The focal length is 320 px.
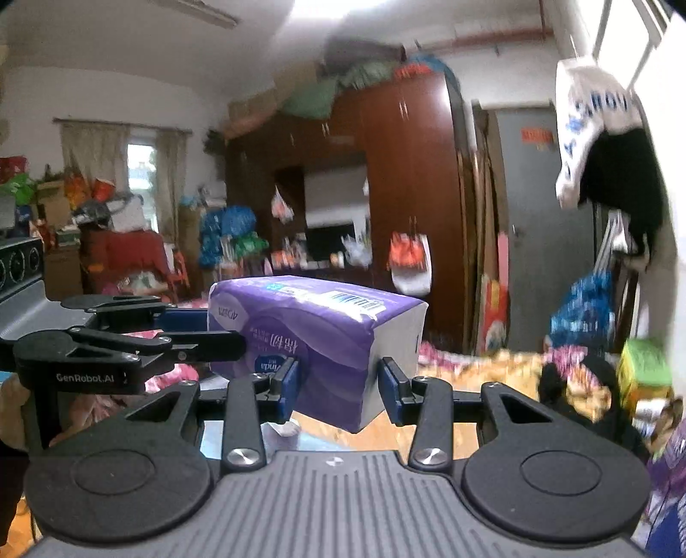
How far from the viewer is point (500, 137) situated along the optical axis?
214.4 cm

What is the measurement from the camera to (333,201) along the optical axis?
3.297m

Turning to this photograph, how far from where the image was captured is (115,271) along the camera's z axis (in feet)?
7.951

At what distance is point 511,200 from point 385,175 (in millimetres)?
1040

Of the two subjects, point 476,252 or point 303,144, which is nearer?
point 476,252

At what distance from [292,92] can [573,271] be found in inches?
120.53

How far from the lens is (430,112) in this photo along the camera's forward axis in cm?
214.0

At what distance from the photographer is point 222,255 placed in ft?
10.343

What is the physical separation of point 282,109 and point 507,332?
9.684 ft

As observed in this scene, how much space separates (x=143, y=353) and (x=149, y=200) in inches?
149.43

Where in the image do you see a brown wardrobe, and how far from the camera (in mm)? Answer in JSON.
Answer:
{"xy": [412, 193], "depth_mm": 2359}

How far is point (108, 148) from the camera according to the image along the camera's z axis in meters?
2.614

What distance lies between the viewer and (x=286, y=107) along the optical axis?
2829mm

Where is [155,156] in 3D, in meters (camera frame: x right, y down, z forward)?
(-2.191, -1.529, 3.126)

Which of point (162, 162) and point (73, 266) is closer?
point (73, 266)

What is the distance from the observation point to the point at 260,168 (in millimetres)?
3191

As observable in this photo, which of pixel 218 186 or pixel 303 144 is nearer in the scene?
pixel 303 144

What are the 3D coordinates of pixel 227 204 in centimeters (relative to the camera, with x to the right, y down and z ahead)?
(-133.7, -96.6, 355.3)
